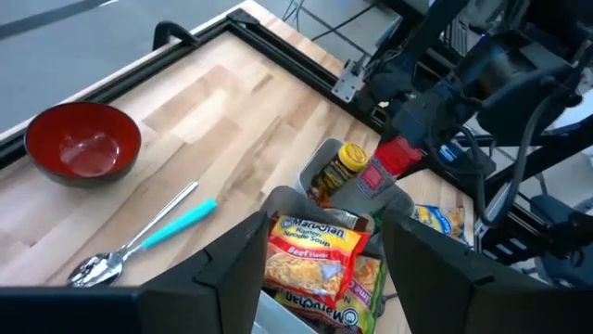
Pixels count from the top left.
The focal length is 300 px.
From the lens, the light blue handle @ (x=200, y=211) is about 0.418 m away.
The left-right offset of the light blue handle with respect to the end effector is 0.149 m to the left.
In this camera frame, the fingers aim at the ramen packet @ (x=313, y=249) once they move down.
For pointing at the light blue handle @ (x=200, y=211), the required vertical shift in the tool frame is down.
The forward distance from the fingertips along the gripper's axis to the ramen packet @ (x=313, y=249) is 0.236 m.
